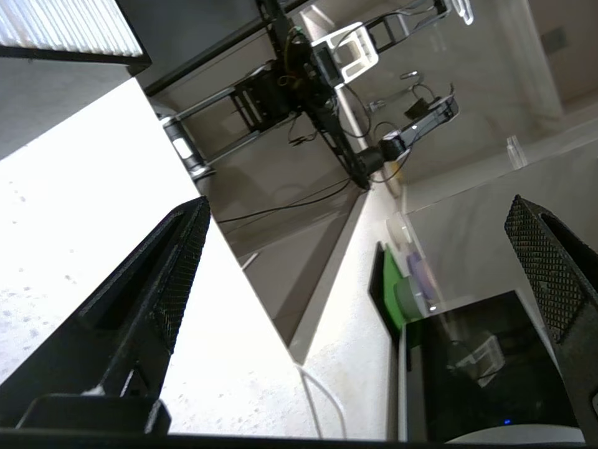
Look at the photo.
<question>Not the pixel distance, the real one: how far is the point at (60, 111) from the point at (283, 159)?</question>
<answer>About 1421 mm.</answer>
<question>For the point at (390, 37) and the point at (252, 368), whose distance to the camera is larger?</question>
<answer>The point at (390, 37).</answer>
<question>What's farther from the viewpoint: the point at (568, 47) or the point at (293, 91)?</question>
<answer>The point at (568, 47).</answer>
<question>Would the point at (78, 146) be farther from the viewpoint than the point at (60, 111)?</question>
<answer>Yes.</answer>
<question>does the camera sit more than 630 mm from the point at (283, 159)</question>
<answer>Yes.</answer>
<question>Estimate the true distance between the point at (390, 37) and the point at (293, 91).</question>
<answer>About 368 mm.</answer>
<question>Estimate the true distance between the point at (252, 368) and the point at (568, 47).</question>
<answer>About 1957 mm.</answer>
